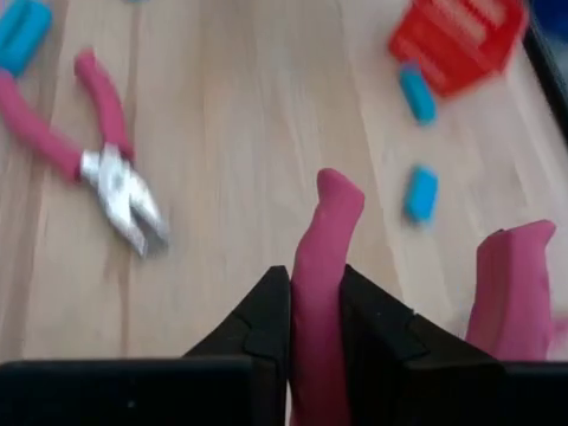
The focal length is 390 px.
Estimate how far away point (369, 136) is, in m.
0.326
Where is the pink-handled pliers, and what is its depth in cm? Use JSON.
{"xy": [102, 167], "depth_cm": 21.3}
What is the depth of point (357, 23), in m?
0.383
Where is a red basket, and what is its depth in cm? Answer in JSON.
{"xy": [457, 36], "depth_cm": 33.6}
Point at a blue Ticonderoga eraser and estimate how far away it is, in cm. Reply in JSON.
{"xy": [18, 33], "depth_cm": 22.7}
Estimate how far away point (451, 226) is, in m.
0.323
